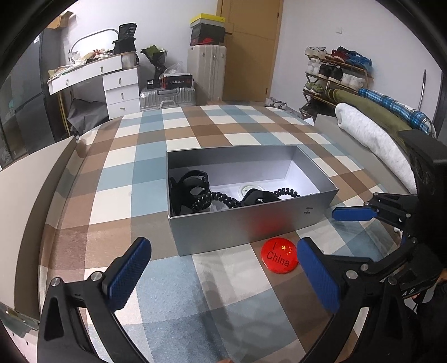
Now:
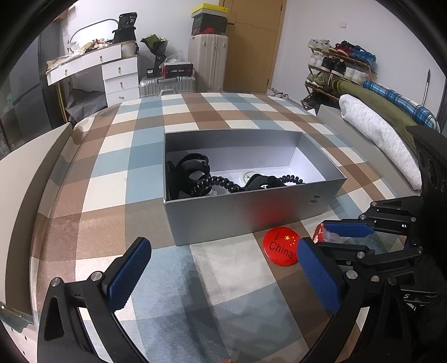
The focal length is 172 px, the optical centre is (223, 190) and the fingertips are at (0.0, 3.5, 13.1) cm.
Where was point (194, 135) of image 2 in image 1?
[194, 152]
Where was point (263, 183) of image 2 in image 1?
[258, 197]
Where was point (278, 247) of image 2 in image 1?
[275, 256]
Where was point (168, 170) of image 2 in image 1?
[171, 186]
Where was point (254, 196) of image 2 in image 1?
[250, 211]
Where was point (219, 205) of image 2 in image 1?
[218, 219]
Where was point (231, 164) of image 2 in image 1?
[229, 178]
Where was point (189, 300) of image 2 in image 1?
[192, 305]
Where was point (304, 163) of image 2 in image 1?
[299, 175]
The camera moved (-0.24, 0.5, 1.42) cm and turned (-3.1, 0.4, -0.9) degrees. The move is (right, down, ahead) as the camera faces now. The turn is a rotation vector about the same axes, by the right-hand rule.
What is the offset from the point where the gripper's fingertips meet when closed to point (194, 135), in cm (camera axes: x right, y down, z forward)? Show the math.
In image 1: (194, 152)
Lens distortion: small
Corrected for the turn = (194, 152) rotated by (3.1, -0.4, 0.9) degrees = (193, 142)
Disparity in y = 142 - 135 = 7 px, too small to triangulate
Depth by eye ~ 17.7 cm
Right of the camera ~ -3.1 cm
Down from the camera ~ -6.0 cm
From the fingertips = (right, down, depth) - fingertips = (-3.1, -6.0, 17.7) - (0.0, 3.5, 13.1) = (-3.1, -9.5, 4.6) cm
Between the fingers? no
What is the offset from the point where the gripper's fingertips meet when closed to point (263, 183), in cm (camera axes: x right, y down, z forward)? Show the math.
In image 1: (258, 197)
Lens distortion: small
Corrected for the turn = (258, 197) rotated by (3.1, -0.4, 0.9) degrees = (257, 188)
Disparity in x = 257 - 263 = -6 px, too small to triangulate
Depth by eye ~ 16.2 cm
Right of the camera = (x - centre x) * depth / focal length = (263 - 223) * 16.2 / 172 = 3.8 cm
Down from the camera = (y - centre y) * depth / focal length = (183 - 190) * 16.2 / 172 = -0.7 cm
From the fingertips = (right, down, depth) - fingertips = (3.8, -0.7, 16.2) - (0.0, 3.5, 13.1) = (3.8, -4.2, 3.1) cm
Between the fingers? no
